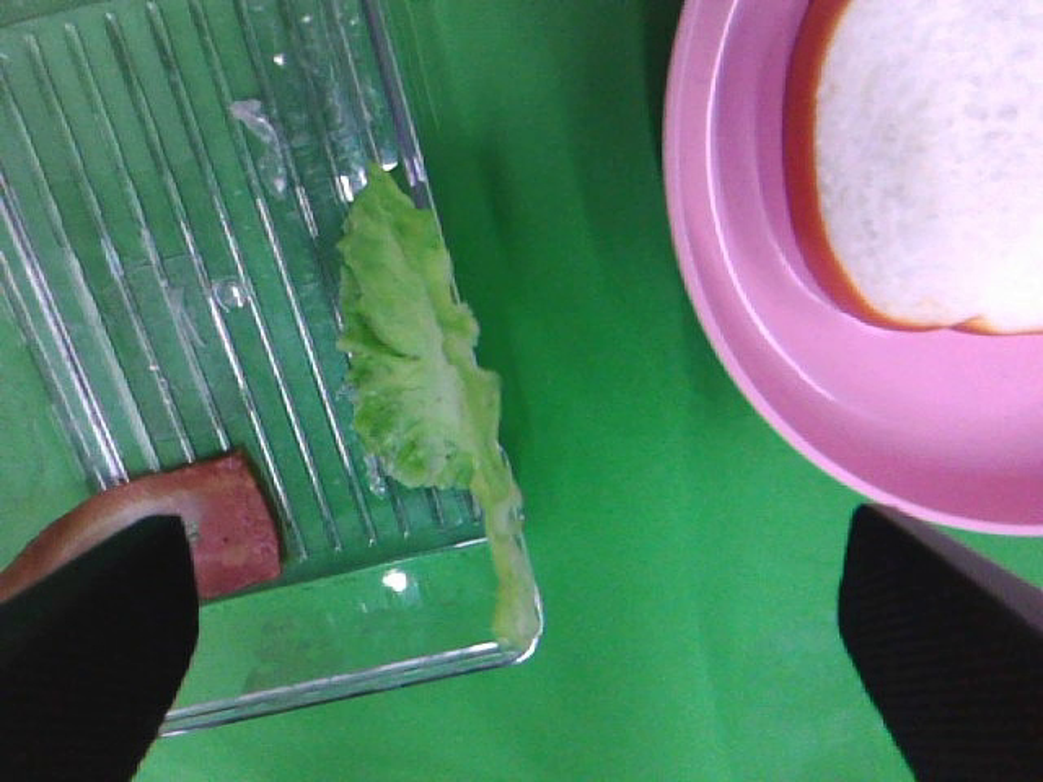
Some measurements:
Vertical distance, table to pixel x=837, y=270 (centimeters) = 2.1
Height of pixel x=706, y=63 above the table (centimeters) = 1.9
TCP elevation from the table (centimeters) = 11.8
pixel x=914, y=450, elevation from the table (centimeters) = 1.8
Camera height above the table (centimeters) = 22.5
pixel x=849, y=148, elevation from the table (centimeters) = 2.2
